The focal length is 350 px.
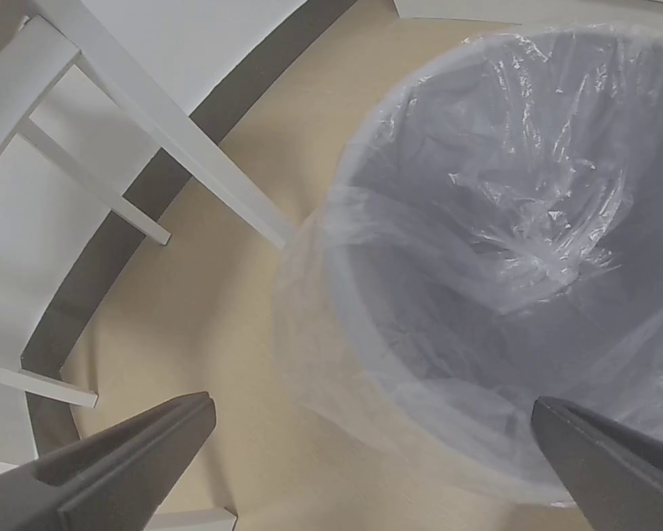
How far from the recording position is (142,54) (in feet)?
1.780

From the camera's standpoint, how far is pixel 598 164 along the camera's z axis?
0.179m

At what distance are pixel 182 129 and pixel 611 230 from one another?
1.072 ft

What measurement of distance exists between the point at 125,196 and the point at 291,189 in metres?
0.354

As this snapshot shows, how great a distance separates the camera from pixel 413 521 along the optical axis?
0.927 ft

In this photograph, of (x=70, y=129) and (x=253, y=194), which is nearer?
(x=253, y=194)

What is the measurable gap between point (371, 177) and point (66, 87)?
2.046 feet

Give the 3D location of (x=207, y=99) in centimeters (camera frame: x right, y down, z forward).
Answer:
(-26.7, -34.3, 67.2)

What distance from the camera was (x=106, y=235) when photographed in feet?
2.079

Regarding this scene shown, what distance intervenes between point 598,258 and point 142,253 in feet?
2.407

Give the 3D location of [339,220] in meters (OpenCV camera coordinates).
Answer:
(0.004, -0.020, 0.157)

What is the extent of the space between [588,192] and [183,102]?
28.18 inches

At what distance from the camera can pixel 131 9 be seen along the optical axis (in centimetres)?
48.6

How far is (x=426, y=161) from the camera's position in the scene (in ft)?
0.645

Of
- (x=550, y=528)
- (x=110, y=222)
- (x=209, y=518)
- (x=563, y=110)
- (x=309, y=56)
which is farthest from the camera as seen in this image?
(x=309, y=56)

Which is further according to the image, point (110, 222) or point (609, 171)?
point (110, 222)

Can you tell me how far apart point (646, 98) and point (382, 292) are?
0.180 metres

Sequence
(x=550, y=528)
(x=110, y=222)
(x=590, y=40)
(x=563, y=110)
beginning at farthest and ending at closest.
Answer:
(x=110, y=222)
(x=550, y=528)
(x=563, y=110)
(x=590, y=40)

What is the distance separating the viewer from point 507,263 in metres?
0.223

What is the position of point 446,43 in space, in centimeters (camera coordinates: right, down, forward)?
(21.0, -41.5, 55.3)

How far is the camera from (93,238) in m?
0.617

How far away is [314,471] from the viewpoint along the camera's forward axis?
0.345 meters
